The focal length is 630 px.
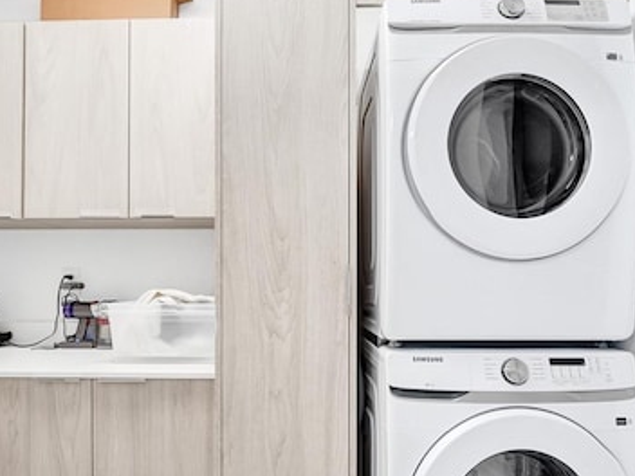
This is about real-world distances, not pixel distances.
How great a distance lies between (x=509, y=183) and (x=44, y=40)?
176 centimetres

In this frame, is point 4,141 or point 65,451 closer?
point 65,451

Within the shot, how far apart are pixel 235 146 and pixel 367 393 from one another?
84 cm

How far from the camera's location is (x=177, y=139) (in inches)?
91.6

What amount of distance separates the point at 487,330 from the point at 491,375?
0.11 metres

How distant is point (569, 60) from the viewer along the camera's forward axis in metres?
1.58

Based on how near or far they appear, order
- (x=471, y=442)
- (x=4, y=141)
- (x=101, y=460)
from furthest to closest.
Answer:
(x=4, y=141)
(x=101, y=460)
(x=471, y=442)

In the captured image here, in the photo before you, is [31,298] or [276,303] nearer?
[276,303]

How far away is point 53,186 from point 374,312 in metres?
1.31

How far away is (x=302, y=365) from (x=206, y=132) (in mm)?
1037

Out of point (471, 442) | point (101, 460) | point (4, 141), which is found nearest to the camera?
point (471, 442)

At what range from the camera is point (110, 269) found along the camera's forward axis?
104 inches

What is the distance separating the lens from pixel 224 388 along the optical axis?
168 cm

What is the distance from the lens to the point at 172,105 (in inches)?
91.9

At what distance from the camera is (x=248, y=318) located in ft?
5.55

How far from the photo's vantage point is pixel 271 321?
5.55ft

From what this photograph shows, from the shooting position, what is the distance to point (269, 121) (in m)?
1.72

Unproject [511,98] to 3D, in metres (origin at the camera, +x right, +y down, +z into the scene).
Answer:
(0.49, -0.35, 1.62)

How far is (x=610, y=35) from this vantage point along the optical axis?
1624 mm

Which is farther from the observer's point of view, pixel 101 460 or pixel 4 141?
pixel 4 141

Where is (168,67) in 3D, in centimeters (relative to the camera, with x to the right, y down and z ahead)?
(-54, -62, 234)

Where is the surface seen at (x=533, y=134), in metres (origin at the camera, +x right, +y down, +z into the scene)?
(0.55, -0.26, 1.63)

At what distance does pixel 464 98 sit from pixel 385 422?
832 millimetres
